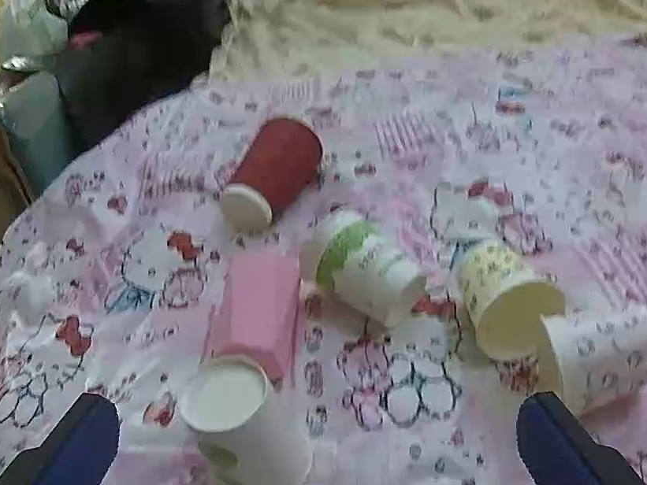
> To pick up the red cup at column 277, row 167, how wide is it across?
Around 7.4 centimetres, I'd say.
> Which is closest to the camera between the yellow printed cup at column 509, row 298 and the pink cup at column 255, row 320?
The yellow printed cup, by the look of it.
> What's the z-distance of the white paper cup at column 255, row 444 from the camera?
Somewhere near 24.9 centimetres.
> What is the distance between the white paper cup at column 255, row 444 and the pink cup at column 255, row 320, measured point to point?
Looks like 11.5 centimetres.
